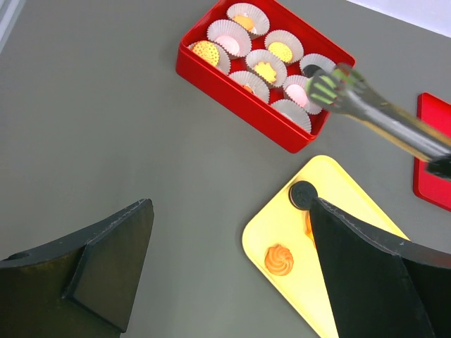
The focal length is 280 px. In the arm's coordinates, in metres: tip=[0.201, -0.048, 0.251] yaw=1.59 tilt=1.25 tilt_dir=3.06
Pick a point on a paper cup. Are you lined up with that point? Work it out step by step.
Paper cup: pixel (223, 29)
Spot straight below the gripper: (182, 245)
Offset right in the image ≈ 0.044 m
Offset up in the image ≈ 0.359 m
Image right, in the arm's axes = (cos(yaw), sin(yaw)) = (cos(1.59), sin(1.59)) = (-0.019, 1.000)
Image up, in the arm's axes = (-sin(yaw), cos(yaw)) = (-1.000, -0.019)
Move = offset right × image right + offset up × image up = 0.044 × (-0.019, 1.000) + 0.359 × (-1.000, -0.019) = (-0.360, 0.037) m
Target = tip + move = (0.201, -0.048) + (-0.360, 0.037) = (-0.159, -0.011) m
Distance to move = √((-0.360)² + 0.037²) = 0.362 m
Lined up (within 0.02 m)? 0.362 ≥ 0.02, so no
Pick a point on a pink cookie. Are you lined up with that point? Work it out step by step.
Pink cookie: pixel (294, 91)
Spot straight below the gripper: (182, 245)
Offset right in the image ≈ 0.176 m
Offset up in the image ≈ 0.264 m
Image right, in the arm's axes = (cos(yaw), sin(yaw)) = (cos(1.59), sin(1.59)) = (-0.019, 1.000)
Image up, in the arm's axes = (-sin(yaw), cos(yaw)) = (-1.000, -0.019)
Move = offset right × image right + offset up × image up = 0.176 × (-0.019, 1.000) + 0.264 × (-1.000, -0.019) = (-0.267, 0.171) m
Target = tip + move = (0.201, -0.048) + (-0.267, 0.171) = (-0.066, 0.123) m
Distance to move = √((-0.267)² + 0.171²) = 0.317 m
Lined up (within 0.02 m)? 0.317 ≥ 0.02, so no
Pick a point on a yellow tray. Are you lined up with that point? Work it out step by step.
Yellow tray: pixel (279, 223)
Spot straight below the gripper: (182, 245)
Offset right in the image ≈ 0.140 m
Offset up in the image ≈ 0.034 m
Image right, in the arm's axes = (cos(yaw), sin(yaw)) = (cos(1.59), sin(1.59)) = (-0.019, 1.000)
Image up, in the arm's axes = (-sin(yaw), cos(yaw)) = (-1.000, -0.019)
Move = offset right × image right + offset up × image up = 0.140 × (-0.019, 1.000) + 0.034 × (-1.000, -0.019) = (-0.037, 0.139) m
Target = tip + move = (0.201, -0.048) + (-0.037, 0.139) = (0.164, 0.091) m
Distance to move = √((-0.037)² + 0.139²) = 0.144 m
Lined up (within 0.02 m)? 0.144 ≥ 0.02, so no
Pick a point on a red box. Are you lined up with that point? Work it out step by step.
Red box: pixel (206, 77)
Spot straight below the gripper: (182, 245)
Offset right in the image ≈ 0.016 m
Offset up in the image ≈ 0.242 m
Image right, in the arm's axes = (cos(yaw), sin(yaw)) = (cos(1.59), sin(1.59)) = (-0.019, 1.000)
Image up, in the arm's axes = (-sin(yaw), cos(yaw)) = (-1.000, -0.019)
Move = offset right × image right + offset up × image up = 0.016 × (-0.019, 1.000) + 0.242 × (-1.000, -0.019) = (-0.242, 0.011) m
Target = tip + move = (0.201, -0.048) + (-0.242, 0.011) = (-0.041, -0.037) m
Distance to move = √((-0.242)² + 0.011²) = 0.242 m
Lined up (within 0.02 m)? 0.242 ≥ 0.02, so no
